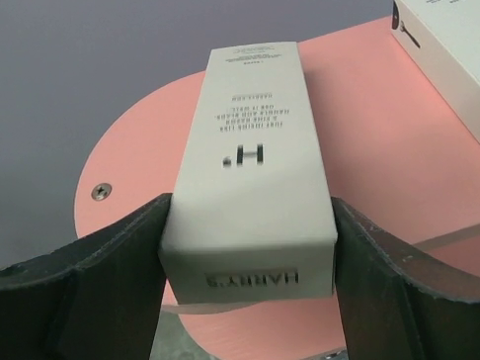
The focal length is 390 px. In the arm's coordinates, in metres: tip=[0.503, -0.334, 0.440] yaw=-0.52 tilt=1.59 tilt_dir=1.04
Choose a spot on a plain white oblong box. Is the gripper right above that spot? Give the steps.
Plain white oblong box: at (249, 147)
Spot straight below the gripper: (252, 204)
Offset right in the image ≈ -0.001 m
Offset up in the image ≈ 0.024 m
Image right, in the arm's axes = (cos(yaw), sin(yaw)) = (cos(-0.52), sin(-0.52)) = (0.868, -0.497)
Image up, in the arm's axes = (-sin(yaw), cos(yaw)) = (0.497, 0.868)
Move = offset right × image right + offset up × image up = -0.001 × (0.868, -0.497) + 0.024 × (0.497, 0.868) = (0.011, 0.021) m
Goal = tip + move = (0.503, -0.334) + (0.011, 0.021) = (0.514, -0.313) m
Distance to move = √(0.011² + 0.021²) = 0.024 m
Lined up (within 0.02 m)? 0.024 ≥ 0.02, so no
